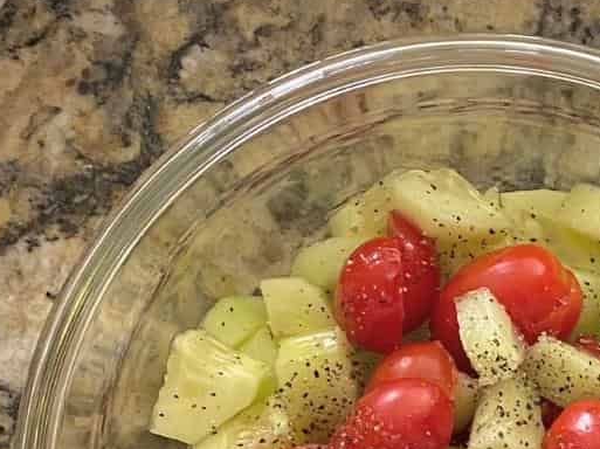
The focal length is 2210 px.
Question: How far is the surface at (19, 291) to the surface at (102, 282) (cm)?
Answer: 4 centimeters

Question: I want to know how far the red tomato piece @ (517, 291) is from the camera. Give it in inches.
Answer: 17 inches

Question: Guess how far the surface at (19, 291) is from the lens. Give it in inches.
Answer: 19 inches

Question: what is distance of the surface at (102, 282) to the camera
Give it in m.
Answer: 0.45 meters

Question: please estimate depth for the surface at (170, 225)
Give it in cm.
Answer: 46 centimeters

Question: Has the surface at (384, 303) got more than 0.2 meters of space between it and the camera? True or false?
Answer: true

